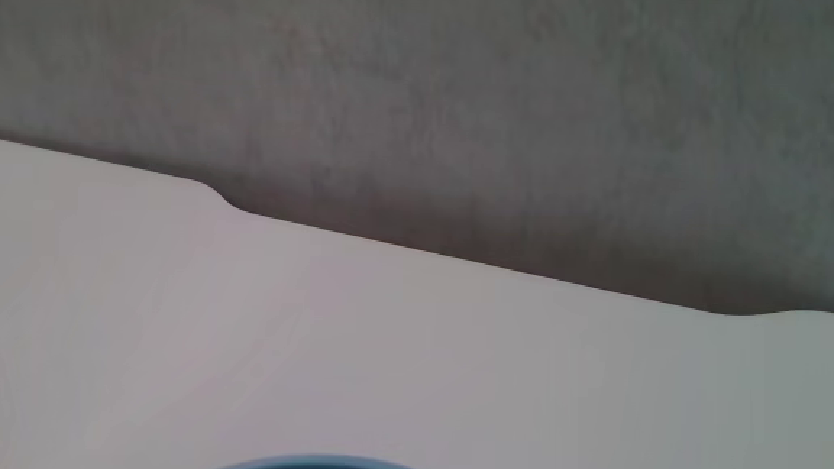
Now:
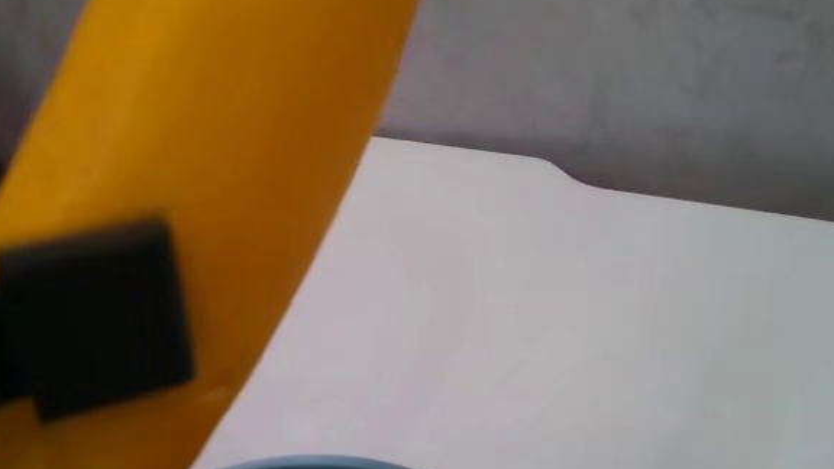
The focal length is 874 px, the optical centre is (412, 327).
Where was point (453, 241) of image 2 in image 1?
[104, 251]
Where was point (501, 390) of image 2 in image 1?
[121, 389]
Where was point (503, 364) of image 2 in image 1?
[128, 366]
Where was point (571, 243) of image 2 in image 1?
[215, 261]
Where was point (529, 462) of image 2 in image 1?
[133, 454]
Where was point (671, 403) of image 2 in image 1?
[272, 401]
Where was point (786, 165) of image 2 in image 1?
[404, 207]
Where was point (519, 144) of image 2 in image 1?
[184, 168]
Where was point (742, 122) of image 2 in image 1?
[368, 166]
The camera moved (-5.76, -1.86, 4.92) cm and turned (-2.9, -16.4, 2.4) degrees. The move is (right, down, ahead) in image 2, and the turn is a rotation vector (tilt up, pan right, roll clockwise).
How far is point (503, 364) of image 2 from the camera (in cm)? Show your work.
Same point in image 1: (128, 366)
Lens distortion: small
Corrected for the turn = (128, 366) rotated by (2.9, 16.4, -2.4) degrees = (389, 327)
Shift in x = 389 - 503 = -114 px
Pixels from centre = 389 - 412 = -23 px
Depth = (focal length * move right - pixels from centre * move ahead) / shift = (874 * (-5.76) - (-23) * 4.92) / (-114) = (-5034.24 - (-113.16)) / (-114) = -4921.08 / (-114) = 43.2 cm
